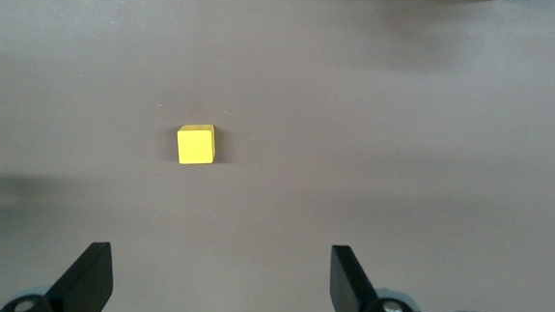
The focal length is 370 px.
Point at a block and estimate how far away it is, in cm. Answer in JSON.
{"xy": [196, 138], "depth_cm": 53.4}
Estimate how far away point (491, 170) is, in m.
0.587
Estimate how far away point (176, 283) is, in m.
0.634
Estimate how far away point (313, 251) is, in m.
0.617
